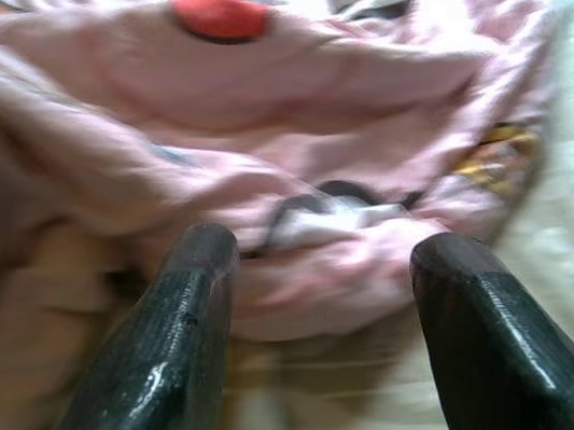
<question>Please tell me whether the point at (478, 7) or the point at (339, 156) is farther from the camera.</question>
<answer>point at (478, 7)</answer>
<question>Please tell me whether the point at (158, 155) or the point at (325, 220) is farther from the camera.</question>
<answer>point at (325, 220)</answer>
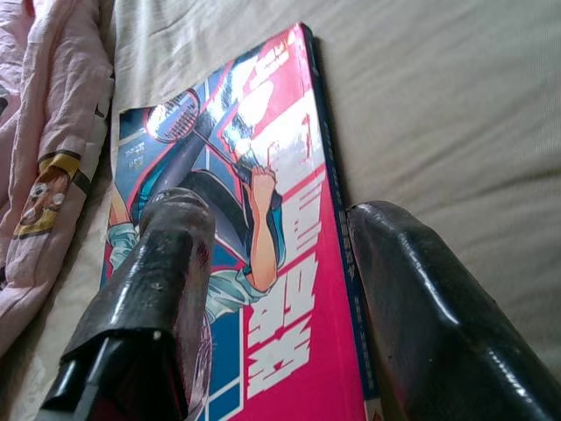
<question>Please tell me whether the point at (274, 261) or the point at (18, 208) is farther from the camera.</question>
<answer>point at (18, 208)</answer>
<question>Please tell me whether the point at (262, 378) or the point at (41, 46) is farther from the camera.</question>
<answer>point at (41, 46)</answer>
